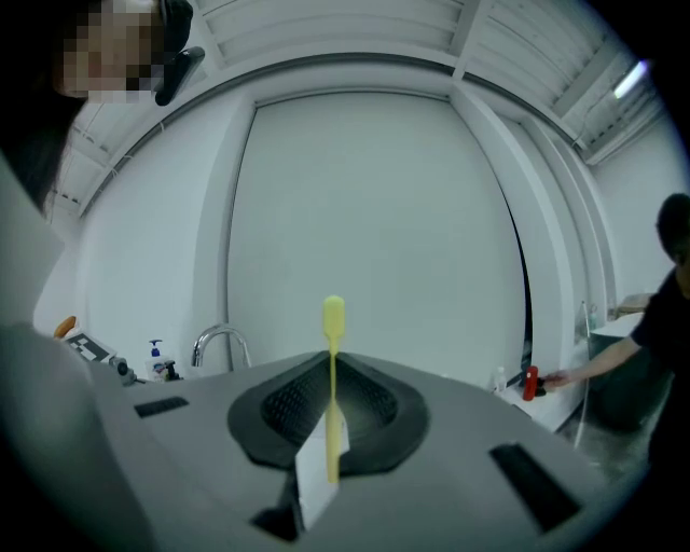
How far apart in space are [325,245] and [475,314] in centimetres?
71.3

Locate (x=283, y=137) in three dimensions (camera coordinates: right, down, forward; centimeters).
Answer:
(-32.8, -78.3, 72.7)

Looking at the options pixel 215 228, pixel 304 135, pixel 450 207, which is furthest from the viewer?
pixel 304 135

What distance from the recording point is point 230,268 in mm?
614

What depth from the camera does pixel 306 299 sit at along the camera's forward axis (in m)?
0.596

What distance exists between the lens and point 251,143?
28.78 inches

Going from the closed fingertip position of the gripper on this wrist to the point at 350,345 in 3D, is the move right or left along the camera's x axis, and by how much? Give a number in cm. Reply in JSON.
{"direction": "right", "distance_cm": 4.3}

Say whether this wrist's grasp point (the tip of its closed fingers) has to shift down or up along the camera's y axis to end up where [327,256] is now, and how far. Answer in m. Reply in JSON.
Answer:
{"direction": "up", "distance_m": 0.129}

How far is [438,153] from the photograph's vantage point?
2.280 ft

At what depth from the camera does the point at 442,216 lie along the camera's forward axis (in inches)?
25.26

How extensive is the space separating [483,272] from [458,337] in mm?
321

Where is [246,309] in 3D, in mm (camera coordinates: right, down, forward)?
(-377, 137, 590)

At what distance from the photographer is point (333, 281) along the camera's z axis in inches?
23.83

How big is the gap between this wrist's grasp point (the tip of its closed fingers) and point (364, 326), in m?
0.503

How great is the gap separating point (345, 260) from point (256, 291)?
37.4cm

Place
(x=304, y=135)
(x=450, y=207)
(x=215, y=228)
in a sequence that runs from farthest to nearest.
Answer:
(x=304, y=135) > (x=450, y=207) > (x=215, y=228)

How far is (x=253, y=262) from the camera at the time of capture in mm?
618

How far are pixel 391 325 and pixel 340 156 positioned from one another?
0.800 metres

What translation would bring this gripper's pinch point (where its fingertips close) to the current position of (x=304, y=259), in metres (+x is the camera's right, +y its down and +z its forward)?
(-0.134, -0.117, 0.512)

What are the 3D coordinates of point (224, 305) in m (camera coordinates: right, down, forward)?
(-0.489, 0.126, 0.595)

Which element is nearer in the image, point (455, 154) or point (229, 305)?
point (229, 305)

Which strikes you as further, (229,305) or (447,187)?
(447,187)

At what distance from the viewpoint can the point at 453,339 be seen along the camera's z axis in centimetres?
57.1

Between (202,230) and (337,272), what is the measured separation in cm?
55.9

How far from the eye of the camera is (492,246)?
0.619 m

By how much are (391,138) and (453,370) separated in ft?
3.880
